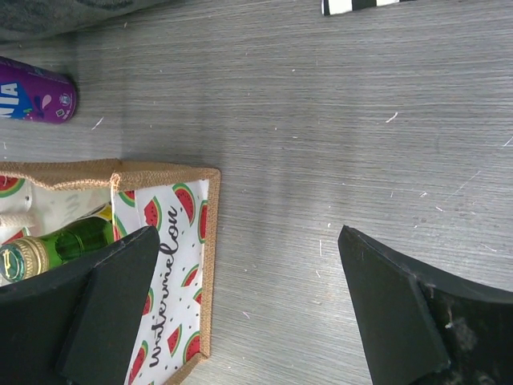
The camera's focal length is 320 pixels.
Fingertips to the purple can: how far? A rough figure will do. 34 cm
How far off is the green bottle from the hand's fingertips? A rough figure will do. 14 cm
distance from fingertips to the bag at (173, 198)? A rough figure will do. 13 cm
